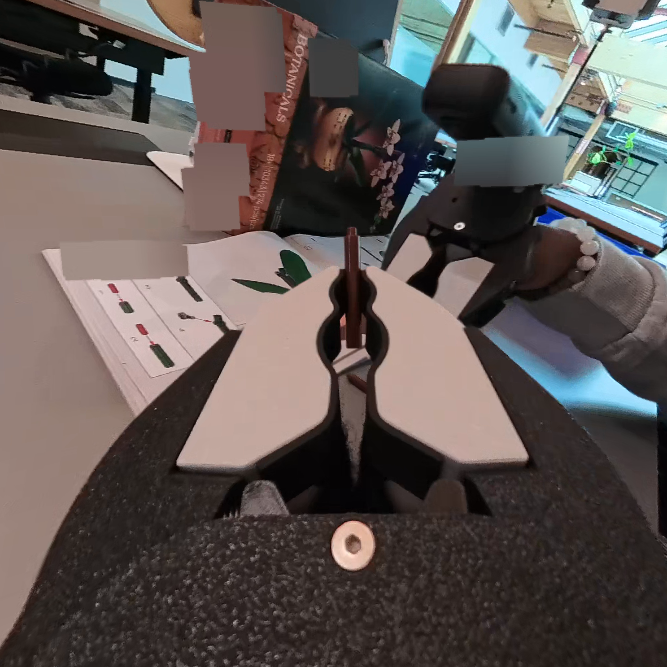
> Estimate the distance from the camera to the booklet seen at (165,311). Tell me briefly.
Looks like 9.3 inches.
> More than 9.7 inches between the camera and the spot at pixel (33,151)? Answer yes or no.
Yes
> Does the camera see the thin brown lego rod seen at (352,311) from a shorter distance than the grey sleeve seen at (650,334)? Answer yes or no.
Yes
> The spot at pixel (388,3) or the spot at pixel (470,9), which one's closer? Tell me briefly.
Closer: the spot at pixel (388,3)
